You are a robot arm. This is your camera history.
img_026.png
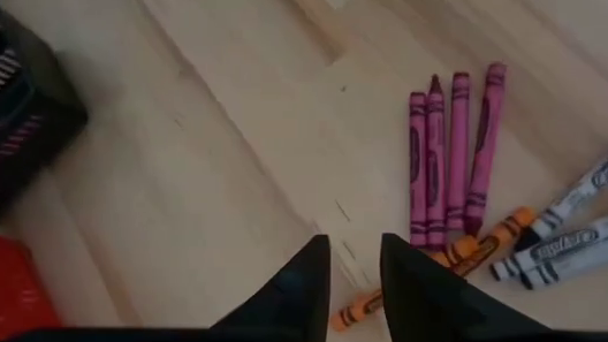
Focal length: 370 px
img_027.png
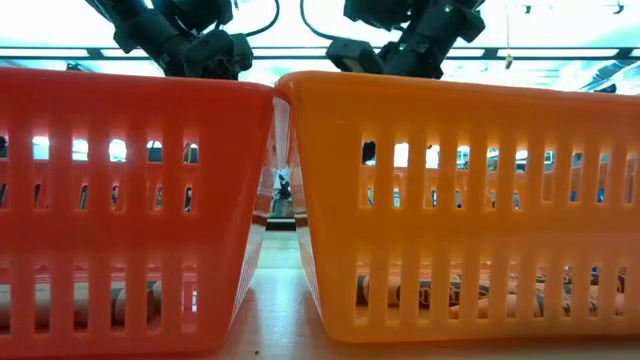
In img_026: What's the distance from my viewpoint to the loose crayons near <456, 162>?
18.5 cm.
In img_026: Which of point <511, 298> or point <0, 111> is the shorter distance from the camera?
Point <511, 298>.
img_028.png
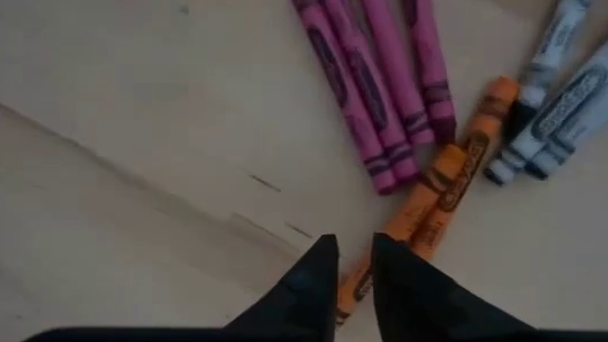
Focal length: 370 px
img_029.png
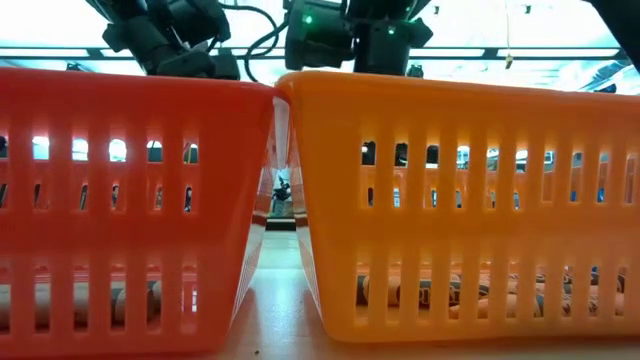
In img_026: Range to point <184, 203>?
24.6 cm.
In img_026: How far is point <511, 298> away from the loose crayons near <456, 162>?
6.9 cm.
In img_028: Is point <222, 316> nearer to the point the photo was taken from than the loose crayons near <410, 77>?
No.
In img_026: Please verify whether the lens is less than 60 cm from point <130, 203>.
Yes.
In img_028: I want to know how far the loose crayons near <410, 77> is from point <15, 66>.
15.6 cm.
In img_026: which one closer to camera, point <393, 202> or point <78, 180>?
Point <393, 202>.
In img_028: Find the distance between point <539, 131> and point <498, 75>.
2.4 cm.
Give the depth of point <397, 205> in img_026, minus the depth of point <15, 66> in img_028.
4.1 cm.
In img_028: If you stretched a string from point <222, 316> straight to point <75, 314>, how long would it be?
6.8 cm.
